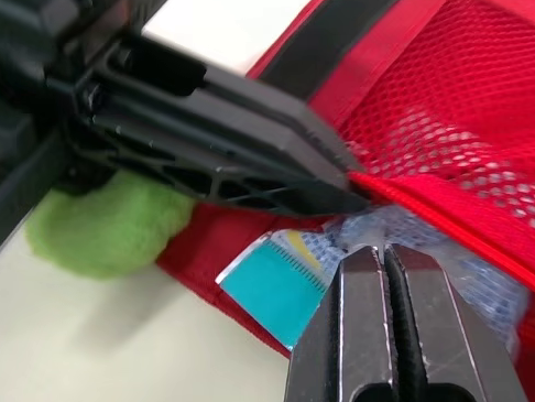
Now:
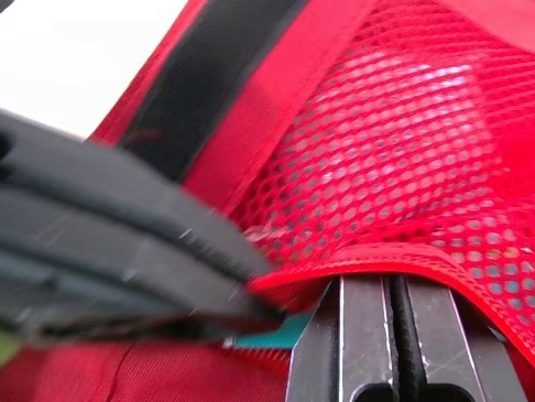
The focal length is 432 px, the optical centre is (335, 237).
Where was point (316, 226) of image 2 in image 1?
[385, 152]
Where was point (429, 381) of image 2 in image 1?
on the gripper
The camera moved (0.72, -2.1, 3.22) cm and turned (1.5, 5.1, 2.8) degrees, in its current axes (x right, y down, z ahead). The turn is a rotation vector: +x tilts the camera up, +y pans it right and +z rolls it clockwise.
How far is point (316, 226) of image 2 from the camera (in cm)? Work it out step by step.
Match in image 1: (385, 152)
Lens distortion: small
With the camera's turn undone = (385, 152) rotated by (-1.5, -5.1, -2.8) degrees = (342, 163)
Parallax in y = 163 − 226 = -63 px
Pixels from centre = 163 − 237 = -74 px
Depth = (focal length × move down − pixels from centre × move ahead) / parallax = (432 × (-2.1) − (-74) × 3.22) / (-63) = (-907.2 − (-238.28)) / (-63) = -668.92 / (-63) = 10.6 cm
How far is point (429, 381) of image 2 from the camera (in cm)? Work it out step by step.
Match in image 1: it moves with the camera, so can't triangulate
Depth by eye ≈ 5.8 cm
